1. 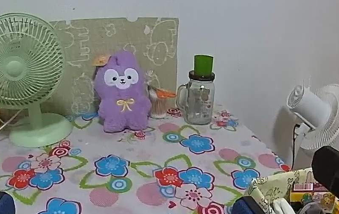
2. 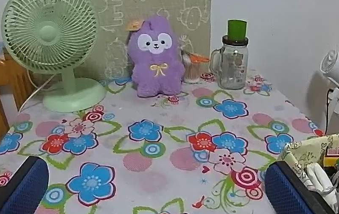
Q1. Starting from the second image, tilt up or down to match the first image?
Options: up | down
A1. up

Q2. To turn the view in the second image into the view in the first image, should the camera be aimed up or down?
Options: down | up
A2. up

